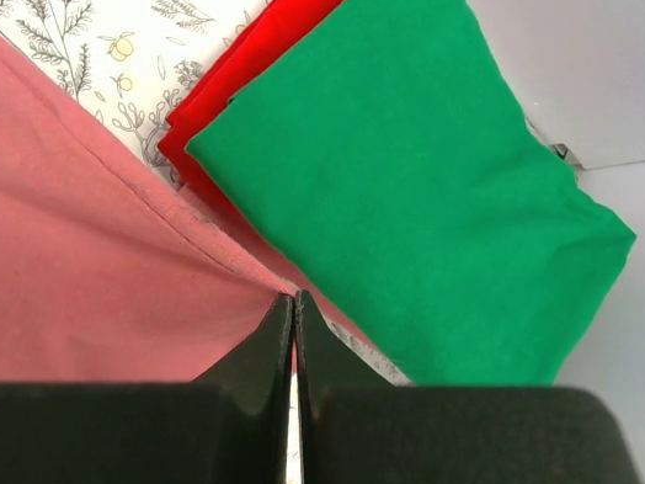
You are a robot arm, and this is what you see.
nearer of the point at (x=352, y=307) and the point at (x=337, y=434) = point at (x=337, y=434)
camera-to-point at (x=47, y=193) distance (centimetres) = 18.5
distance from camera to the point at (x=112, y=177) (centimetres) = 18.2
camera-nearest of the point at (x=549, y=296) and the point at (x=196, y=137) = point at (x=196, y=137)
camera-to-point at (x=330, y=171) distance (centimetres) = 23.6
